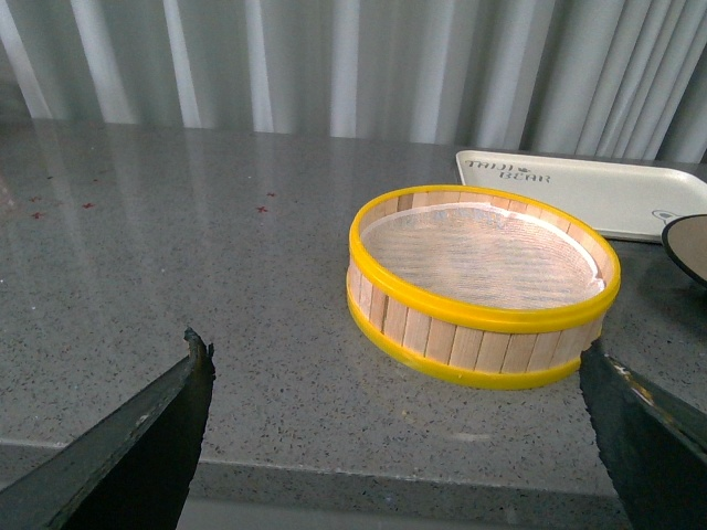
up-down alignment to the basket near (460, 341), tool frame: 12 cm down
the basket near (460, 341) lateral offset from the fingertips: 6 cm to the right
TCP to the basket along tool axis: 16 cm
